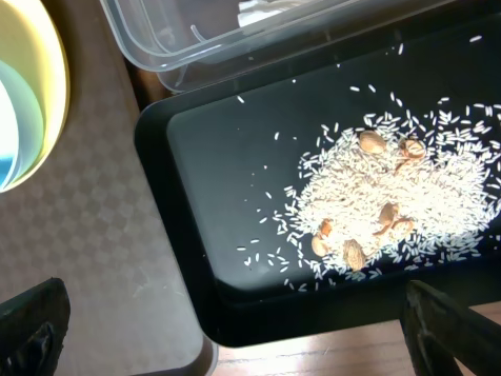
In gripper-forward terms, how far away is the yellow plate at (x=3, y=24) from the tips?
about 205 mm
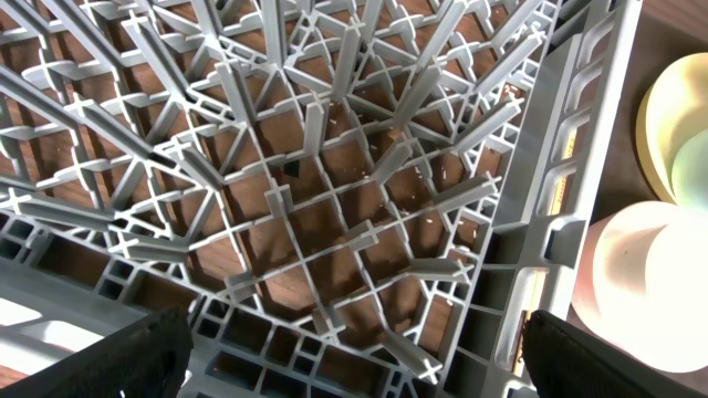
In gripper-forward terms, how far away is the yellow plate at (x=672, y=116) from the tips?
about 259 mm
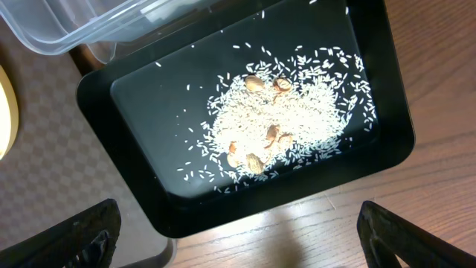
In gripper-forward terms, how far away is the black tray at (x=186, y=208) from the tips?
about 154 mm
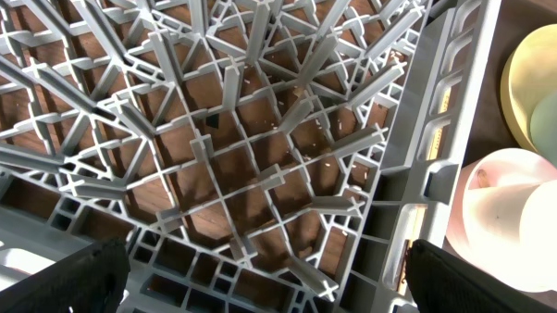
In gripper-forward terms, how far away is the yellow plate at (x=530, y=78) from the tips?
about 263 mm
